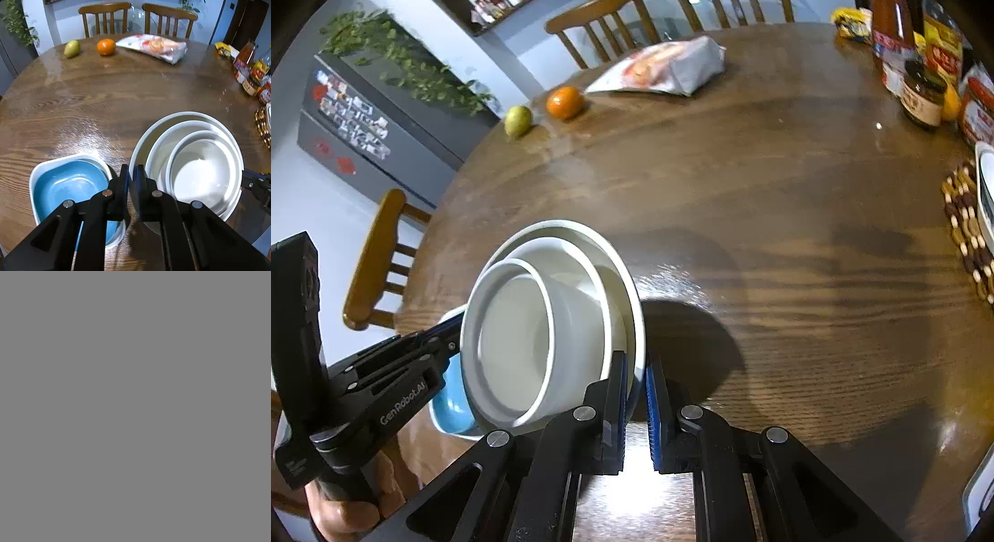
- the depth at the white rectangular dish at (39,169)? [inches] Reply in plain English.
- It's about 6.2 inches away.
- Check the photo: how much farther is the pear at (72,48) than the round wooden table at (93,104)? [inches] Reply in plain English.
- Something like 2.3 inches.
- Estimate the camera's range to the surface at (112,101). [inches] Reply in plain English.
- Roughly 10.2 inches from the viewpoint.
